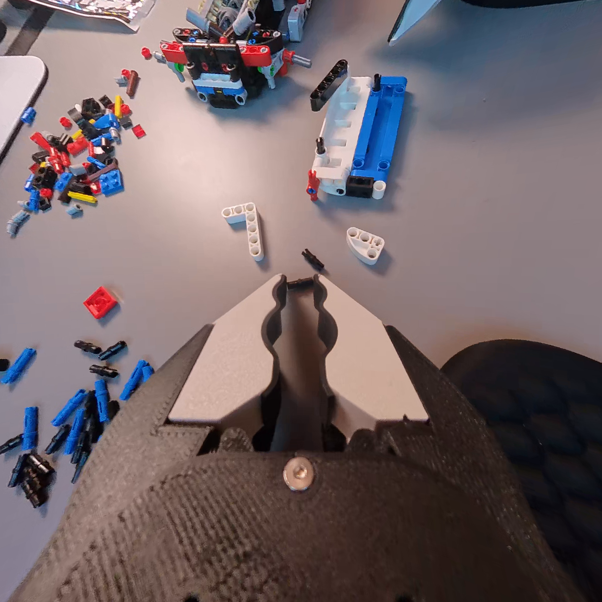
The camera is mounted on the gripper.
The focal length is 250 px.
[request] Along the viewing direction, how far away is the short black pin at [300, 282]?
[reply] 15.4 cm
[request] does point [297, 137] sit closer to the lens than the grey table at [488, 228] does
Write 1 for yes and 0 for no.
[reply] 0
[request] More than 38 cm between the camera and the black beam at [328, 85]? Write 1 for yes and 0 for no.
[reply] 0
